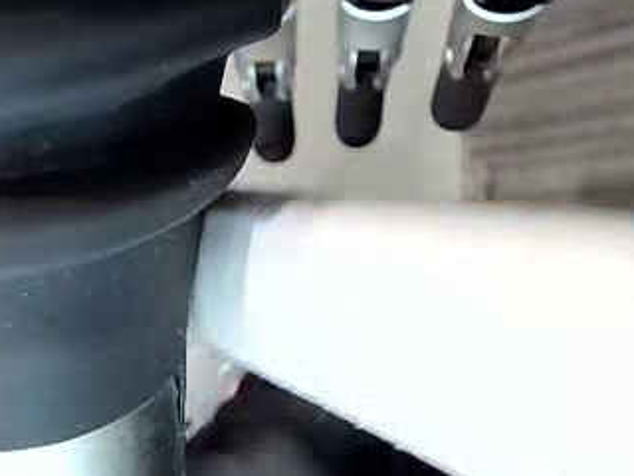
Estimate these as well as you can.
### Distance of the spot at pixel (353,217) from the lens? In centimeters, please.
Around 8.3 cm

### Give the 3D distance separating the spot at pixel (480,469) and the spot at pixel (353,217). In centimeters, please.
Around 3.4 cm

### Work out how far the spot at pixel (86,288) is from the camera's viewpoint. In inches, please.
Around 2.5 in

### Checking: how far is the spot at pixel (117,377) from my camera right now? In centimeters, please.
Around 7.4 cm

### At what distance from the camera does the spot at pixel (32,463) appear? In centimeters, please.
Around 7.7 cm

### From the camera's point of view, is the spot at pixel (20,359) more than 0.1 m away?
No

